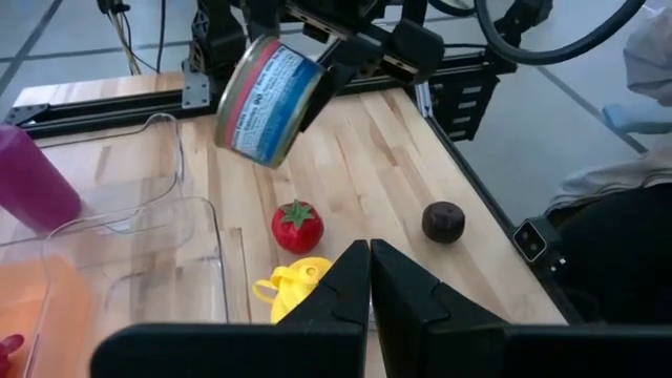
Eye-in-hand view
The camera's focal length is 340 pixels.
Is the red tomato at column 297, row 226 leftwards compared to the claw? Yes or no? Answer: yes
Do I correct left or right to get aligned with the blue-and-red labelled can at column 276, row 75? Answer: left
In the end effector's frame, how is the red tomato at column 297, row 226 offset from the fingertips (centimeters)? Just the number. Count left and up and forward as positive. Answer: (6.1, -12.5, 27.8)
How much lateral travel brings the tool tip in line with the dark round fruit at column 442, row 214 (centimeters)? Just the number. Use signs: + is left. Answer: -12.4
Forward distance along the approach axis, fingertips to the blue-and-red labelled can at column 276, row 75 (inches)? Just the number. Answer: 4.6
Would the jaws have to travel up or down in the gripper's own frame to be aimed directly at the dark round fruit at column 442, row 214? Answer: down
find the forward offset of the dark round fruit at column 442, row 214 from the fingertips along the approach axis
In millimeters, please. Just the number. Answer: 312
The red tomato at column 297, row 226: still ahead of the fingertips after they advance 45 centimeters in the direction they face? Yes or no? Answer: no
